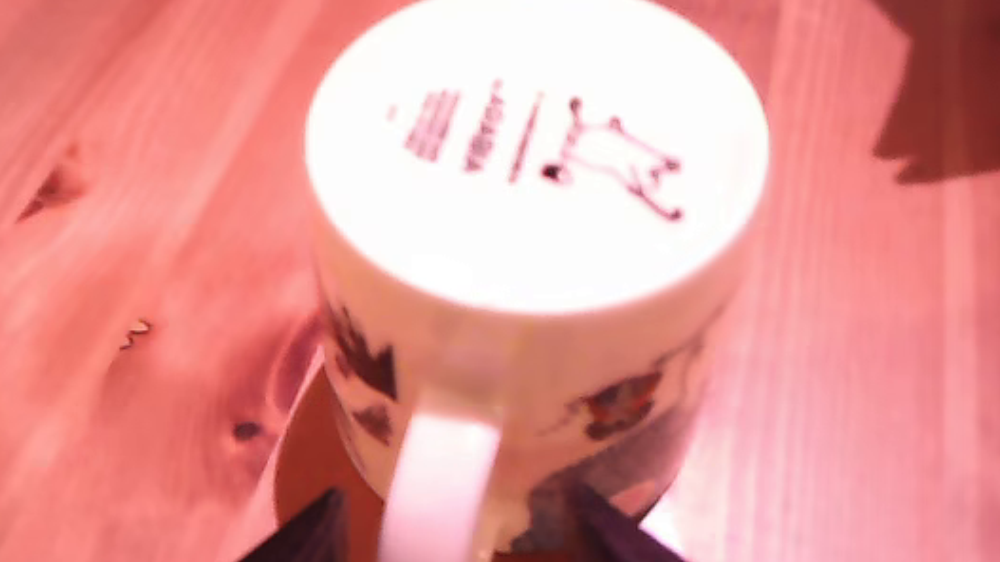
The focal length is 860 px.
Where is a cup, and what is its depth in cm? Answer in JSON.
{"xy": [536, 152], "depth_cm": 13.7}
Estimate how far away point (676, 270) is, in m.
0.12
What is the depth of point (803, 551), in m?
0.18
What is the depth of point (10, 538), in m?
0.19
